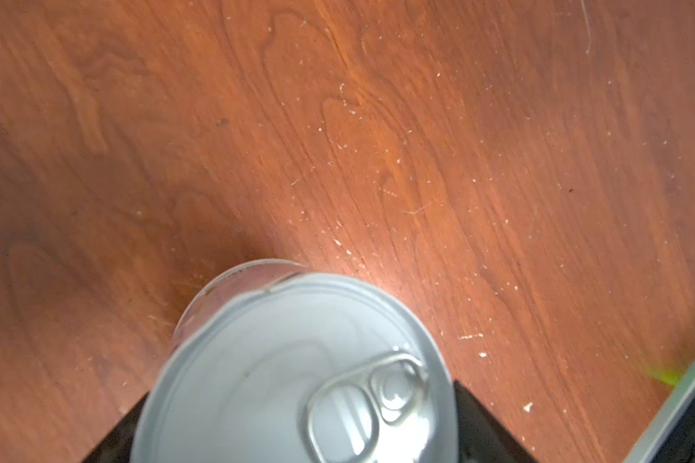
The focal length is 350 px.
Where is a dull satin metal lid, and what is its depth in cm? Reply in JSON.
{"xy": [300, 403], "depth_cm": 7.6}
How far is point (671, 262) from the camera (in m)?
0.293
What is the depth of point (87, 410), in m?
0.143
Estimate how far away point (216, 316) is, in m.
0.075
